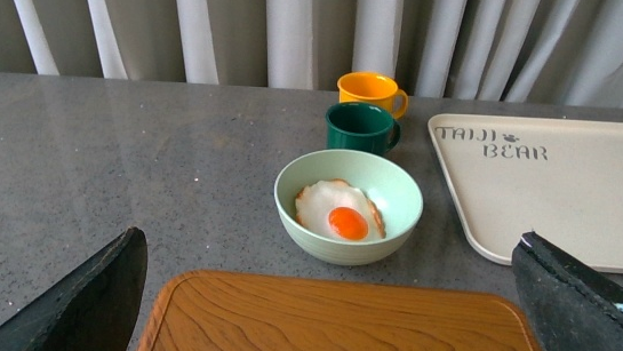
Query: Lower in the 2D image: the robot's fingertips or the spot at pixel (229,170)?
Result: The robot's fingertips
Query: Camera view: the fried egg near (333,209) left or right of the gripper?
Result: Right
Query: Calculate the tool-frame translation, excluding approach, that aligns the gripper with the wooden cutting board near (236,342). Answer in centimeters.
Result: Left: 4.4 centimeters / down: 21.7 centimeters
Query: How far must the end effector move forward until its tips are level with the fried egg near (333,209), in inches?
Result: 10.6 inches
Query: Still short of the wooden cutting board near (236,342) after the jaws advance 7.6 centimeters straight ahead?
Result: Yes
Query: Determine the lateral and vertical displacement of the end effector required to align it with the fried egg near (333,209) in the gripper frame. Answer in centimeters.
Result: Right: 3.7 centimeters / down: 19.8 centimeters
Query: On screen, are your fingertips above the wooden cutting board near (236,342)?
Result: Yes
